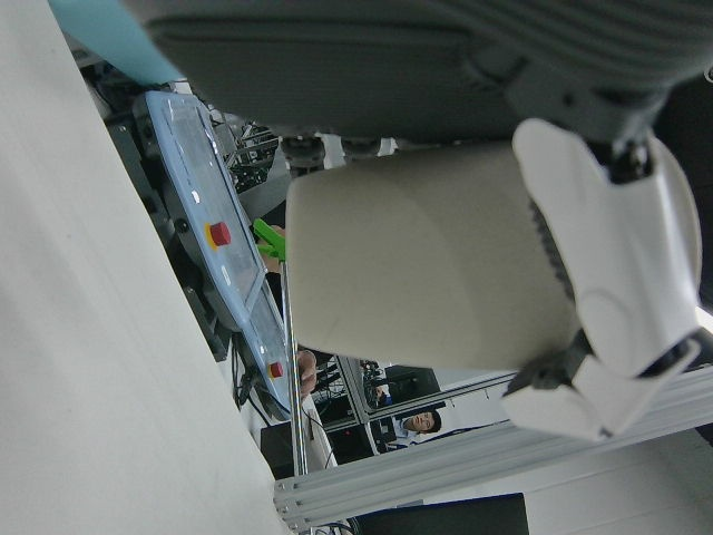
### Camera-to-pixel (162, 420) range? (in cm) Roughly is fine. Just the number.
41

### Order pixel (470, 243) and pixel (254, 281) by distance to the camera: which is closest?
pixel (470, 243)

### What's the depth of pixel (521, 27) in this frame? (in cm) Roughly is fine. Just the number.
6

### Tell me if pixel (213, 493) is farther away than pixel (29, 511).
Yes.

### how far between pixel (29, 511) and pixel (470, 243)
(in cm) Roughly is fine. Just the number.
27

